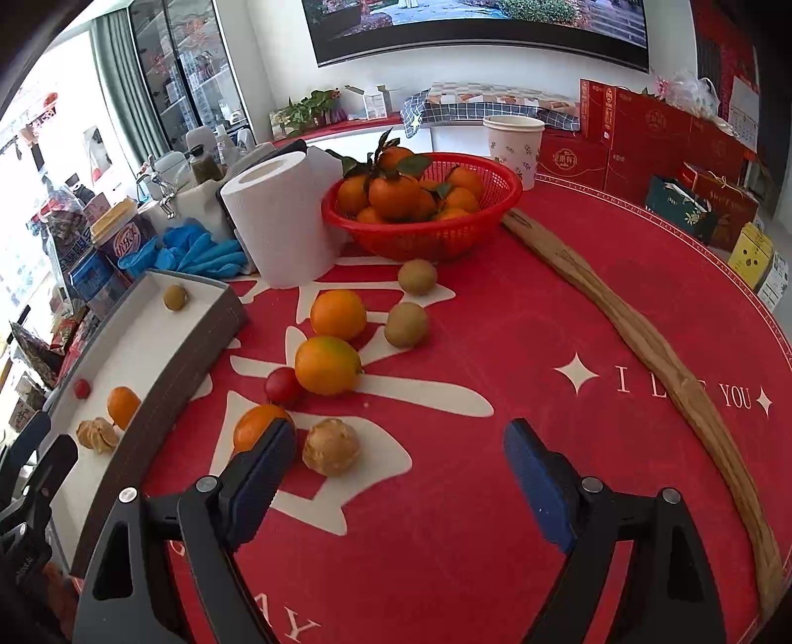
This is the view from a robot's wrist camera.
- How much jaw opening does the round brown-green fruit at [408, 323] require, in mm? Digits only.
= 24
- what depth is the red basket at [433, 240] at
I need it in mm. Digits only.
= 203
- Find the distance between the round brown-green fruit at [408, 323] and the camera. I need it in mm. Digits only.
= 174
